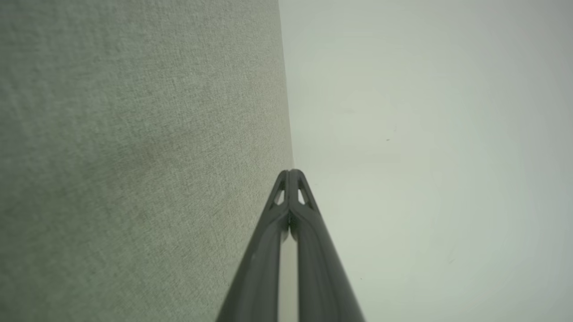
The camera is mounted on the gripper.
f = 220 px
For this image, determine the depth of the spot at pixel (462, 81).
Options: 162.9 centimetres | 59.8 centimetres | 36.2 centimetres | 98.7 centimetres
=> 36.2 centimetres
